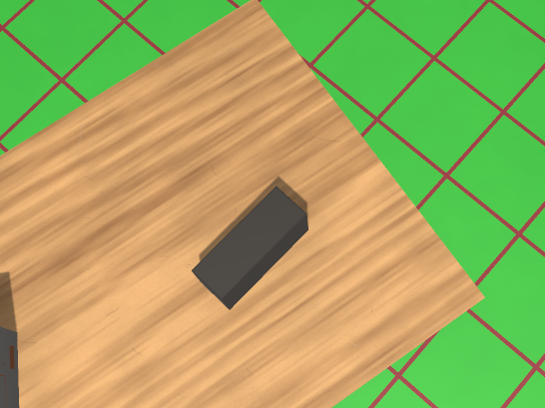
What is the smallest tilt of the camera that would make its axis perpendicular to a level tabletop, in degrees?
17°
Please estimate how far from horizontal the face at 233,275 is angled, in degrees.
0°
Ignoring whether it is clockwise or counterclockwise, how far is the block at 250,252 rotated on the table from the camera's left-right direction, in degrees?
46°
